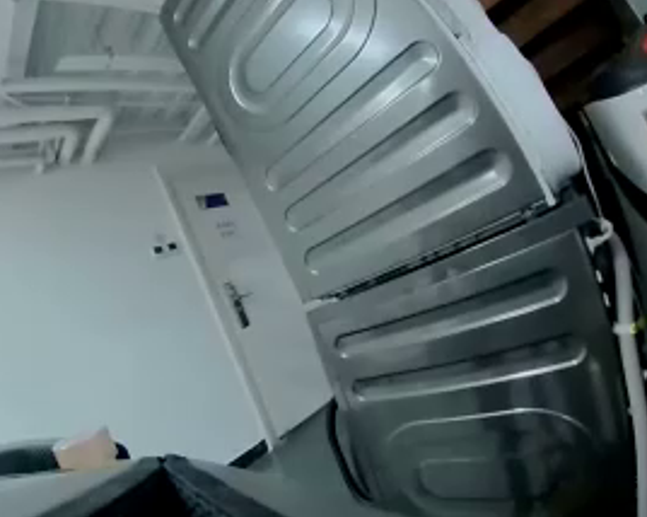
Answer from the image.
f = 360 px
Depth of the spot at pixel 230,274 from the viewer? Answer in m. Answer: The spot at pixel 230,274 sits about 2.500 m away.
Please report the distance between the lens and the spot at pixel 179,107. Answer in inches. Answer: Around 96.1 in.
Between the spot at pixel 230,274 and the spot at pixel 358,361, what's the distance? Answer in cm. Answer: The distance is about 190.8 cm.
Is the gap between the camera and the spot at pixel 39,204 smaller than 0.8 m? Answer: nope
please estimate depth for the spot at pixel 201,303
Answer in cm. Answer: The depth is 223.6 cm.
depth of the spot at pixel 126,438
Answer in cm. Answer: It's 158.2 cm away.
